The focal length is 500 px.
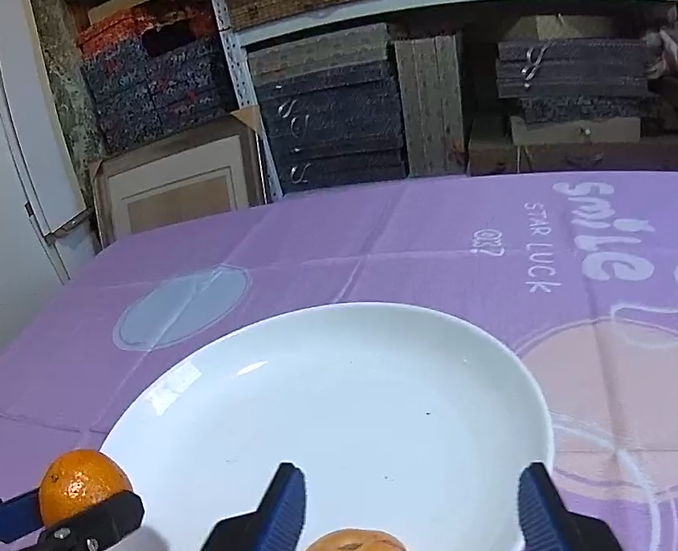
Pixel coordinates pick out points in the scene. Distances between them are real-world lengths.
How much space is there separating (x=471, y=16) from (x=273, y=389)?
50.42 inches

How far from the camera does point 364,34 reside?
1.238 m

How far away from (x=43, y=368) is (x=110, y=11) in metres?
1.501

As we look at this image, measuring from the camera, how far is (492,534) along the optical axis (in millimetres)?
183

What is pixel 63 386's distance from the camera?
17.26 inches

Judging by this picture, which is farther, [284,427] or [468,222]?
[468,222]

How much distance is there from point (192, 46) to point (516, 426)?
1.537 metres

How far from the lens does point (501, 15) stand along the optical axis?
1192 millimetres

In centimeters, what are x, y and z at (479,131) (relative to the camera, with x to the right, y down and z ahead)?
(39.8, -43.4, 136.9)

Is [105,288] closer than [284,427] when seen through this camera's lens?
No

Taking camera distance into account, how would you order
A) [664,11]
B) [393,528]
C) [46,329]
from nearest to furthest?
[393,528]
[46,329]
[664,11]

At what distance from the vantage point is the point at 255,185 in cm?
140.3

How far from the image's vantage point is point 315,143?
4.637 ft

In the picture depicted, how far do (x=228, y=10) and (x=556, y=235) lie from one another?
1.207 metres

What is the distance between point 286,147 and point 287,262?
0.979 metres

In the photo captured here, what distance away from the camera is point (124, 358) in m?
0.448

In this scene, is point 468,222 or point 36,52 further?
point 36,52

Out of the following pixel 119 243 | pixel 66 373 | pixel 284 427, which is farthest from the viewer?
pixel 119 243

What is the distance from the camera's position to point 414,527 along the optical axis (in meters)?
0.212

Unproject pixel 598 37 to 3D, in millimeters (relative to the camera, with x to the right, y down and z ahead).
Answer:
(676, -695, 1120)

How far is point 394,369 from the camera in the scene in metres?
0.314

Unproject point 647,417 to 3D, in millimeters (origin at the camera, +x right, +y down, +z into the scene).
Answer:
(178, 78, 237)

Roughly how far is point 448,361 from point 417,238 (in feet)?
0.762
